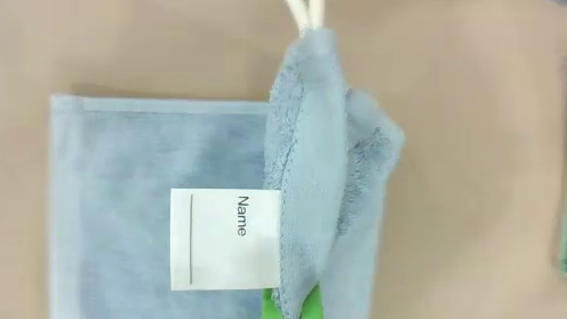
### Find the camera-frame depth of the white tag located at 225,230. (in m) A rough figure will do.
0.13 m.

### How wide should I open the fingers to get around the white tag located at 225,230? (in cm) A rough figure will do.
3 cm.

